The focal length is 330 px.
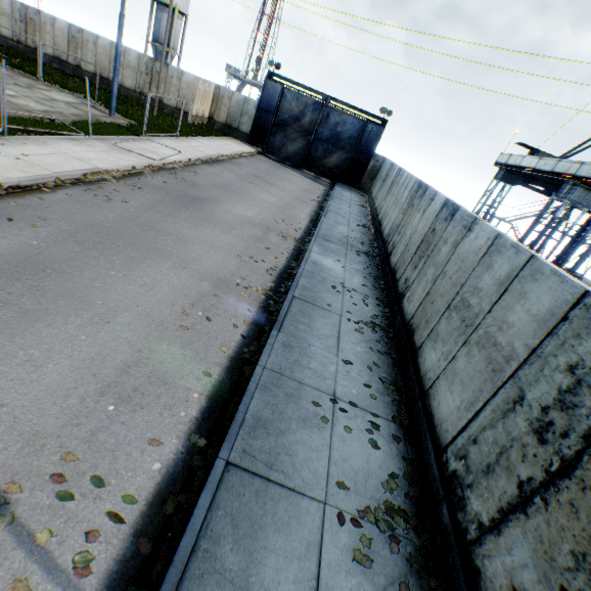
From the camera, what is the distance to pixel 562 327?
369 centimetres

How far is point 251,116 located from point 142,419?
99.1ft

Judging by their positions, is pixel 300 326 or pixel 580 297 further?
pixel 300 326

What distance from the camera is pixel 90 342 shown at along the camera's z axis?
5.18 m

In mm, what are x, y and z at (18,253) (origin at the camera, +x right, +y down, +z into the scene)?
(-5382, -836, 6282)

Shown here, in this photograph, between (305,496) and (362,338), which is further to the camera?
(362,338)

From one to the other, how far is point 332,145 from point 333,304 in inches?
958

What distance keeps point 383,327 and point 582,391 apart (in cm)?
551

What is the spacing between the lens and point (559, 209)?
17657 millimetres

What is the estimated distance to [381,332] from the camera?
8.50 meters

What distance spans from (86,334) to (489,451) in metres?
5.96

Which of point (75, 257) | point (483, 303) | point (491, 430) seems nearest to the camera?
point (491, 430)

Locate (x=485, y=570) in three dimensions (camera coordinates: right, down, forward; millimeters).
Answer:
(1944, 2808, 3490)

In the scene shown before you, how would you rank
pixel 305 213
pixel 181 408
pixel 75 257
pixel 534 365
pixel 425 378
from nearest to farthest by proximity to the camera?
pixel 534 365 < pixel 181 408 < pixel 425 378 < pixel 75 257 < pixel 305 213

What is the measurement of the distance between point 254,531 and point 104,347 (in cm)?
347

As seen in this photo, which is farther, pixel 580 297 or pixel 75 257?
pixel 75 257

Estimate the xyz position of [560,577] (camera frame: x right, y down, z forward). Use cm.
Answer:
(217, 230, 279)

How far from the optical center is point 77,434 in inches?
157

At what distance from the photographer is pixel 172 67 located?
82.6ft

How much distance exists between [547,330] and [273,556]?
3.96m

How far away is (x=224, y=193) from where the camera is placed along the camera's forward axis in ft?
47.6

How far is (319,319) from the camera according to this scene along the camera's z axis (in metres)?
7.92

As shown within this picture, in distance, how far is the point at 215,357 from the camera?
5.90 metres
